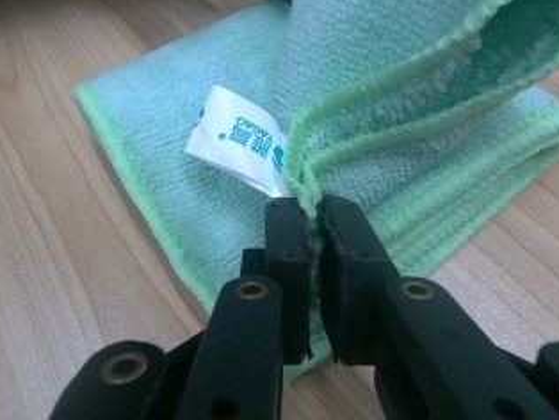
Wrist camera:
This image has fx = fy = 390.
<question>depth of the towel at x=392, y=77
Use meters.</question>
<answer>approx. 0.087m</answer>
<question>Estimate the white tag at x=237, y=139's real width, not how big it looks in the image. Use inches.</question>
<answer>approx. 0.9in</answer>
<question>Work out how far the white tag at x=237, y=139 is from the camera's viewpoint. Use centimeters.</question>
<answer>approx. 9.6cm</answer>
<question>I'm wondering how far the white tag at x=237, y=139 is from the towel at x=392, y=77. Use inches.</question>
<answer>approx. 1.5in</answer>
